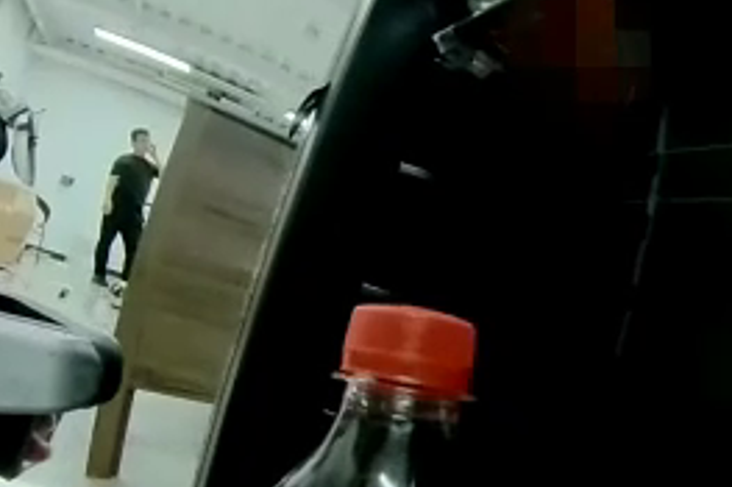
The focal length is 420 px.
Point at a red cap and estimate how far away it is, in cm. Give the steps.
Location: (418, 349)
Edge pixels: (350, 333), (472, 361)
Apparent span = sqrt((472 - 350)^2 + (361 - 333)^2) = 125 px
True span ≈ 3.1 cm
Distance from the camera = focal length * true span / apparent span = 420 * 3.1 / 125 = 10.4 cm
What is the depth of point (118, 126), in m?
5.39
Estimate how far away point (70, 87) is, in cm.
501.0
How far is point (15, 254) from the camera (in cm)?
311.6
